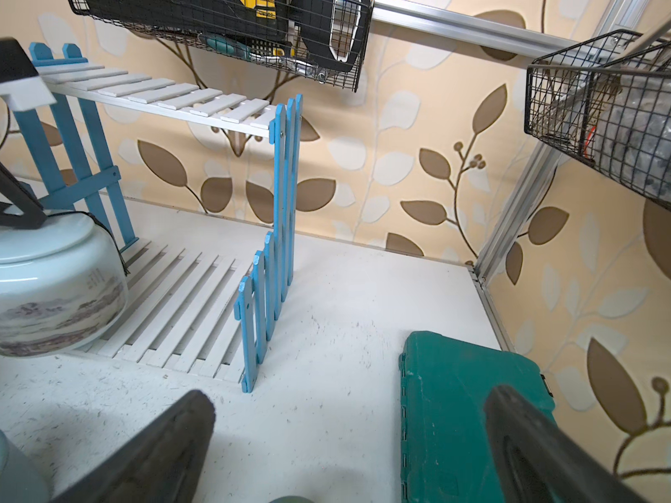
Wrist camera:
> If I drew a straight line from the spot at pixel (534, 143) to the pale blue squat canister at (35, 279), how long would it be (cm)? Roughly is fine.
In the real scene, the spot at pixel (534, 143) and the pale blue squat canister at (35, 279) are separated by 74 cm, point to point.
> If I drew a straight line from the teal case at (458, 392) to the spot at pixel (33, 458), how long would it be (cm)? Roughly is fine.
In the real scene, the teal case at (458, 392) and the spot at pixel (33, 458) are separated by 45 cm, point to point.
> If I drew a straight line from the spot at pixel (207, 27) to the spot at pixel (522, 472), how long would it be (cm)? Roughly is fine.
In the real scene, the spot at pixel (207, 27) and the spot at pixel (522, 472) are separated by 43 cm, point to point.
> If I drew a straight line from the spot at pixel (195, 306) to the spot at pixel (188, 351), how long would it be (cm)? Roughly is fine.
In the real scene, the spot at pixel (195, 306) and the spot at pixel (188, 351) are separated by 8 cm, point to point.
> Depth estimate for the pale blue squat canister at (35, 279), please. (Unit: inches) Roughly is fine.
Measured from the camera, the pale blue squat canister at (35, 279) is 10 in away.
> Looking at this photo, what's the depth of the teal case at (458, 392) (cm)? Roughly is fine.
Looking through the camera, the teal case at (458, 392) is about 34 cm away.
